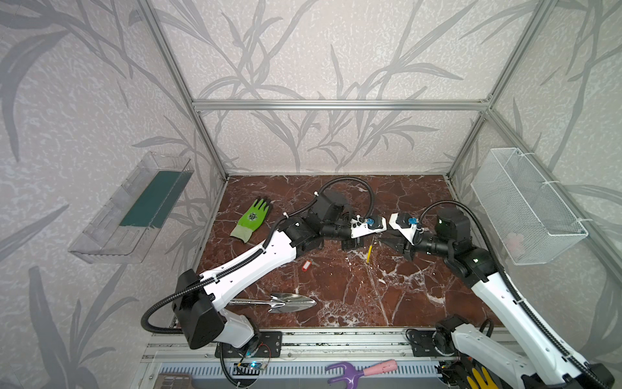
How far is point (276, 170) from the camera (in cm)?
126.4
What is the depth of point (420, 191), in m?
1.175
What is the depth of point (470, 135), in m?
1.079
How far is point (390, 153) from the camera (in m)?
1.194
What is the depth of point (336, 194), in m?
0.568
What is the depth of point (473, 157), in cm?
111.4
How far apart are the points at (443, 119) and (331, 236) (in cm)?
80.2
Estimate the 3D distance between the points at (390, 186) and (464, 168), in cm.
38.0
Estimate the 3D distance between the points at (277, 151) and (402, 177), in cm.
65.1
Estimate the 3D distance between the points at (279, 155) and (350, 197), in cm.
41.0
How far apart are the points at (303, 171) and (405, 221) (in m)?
0.791
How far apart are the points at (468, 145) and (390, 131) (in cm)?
37.3
